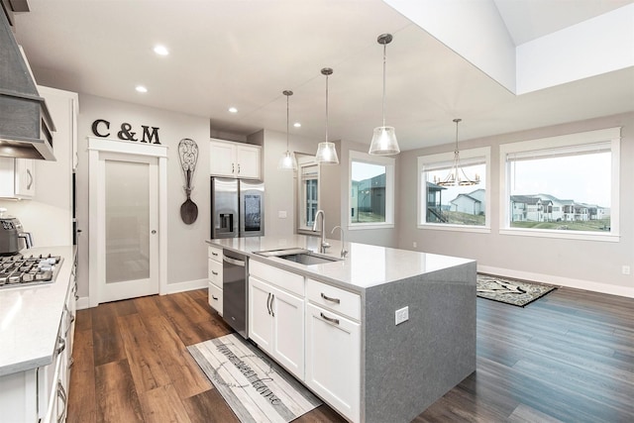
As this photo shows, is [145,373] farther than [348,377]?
Yes

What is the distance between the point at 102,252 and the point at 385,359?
12.7 feet

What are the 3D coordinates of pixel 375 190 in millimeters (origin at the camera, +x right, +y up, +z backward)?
(1363, 481, -7051)

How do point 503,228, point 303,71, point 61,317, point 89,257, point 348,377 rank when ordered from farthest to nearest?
point 503,228, point 89,257, point 303,71, point 348,377, point 61,317

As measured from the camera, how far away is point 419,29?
2.37m

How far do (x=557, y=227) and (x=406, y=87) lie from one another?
3733 mm

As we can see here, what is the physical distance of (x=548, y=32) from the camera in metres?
3.23

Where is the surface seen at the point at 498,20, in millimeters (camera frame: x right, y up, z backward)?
(1929, 2029, -3236)

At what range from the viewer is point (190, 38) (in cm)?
253

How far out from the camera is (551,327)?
10.5ft

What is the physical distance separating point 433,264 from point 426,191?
5051 mm

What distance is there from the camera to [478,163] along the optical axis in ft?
19.5

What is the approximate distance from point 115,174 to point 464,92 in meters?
4.53

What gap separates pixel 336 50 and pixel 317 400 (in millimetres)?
2773

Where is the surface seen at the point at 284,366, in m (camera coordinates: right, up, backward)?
(-0.23, -1.12, -2.20)

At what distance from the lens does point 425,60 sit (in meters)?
2.86

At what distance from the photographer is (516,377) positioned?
89.9 inches

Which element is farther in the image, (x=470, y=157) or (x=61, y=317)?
(x=470, y=157)

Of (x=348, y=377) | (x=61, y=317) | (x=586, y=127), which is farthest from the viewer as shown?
(x=586, y=127)

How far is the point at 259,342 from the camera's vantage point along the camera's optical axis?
2.55m

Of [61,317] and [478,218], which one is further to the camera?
[478,218]

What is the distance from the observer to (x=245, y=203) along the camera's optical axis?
497cm

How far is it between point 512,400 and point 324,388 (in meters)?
1.28
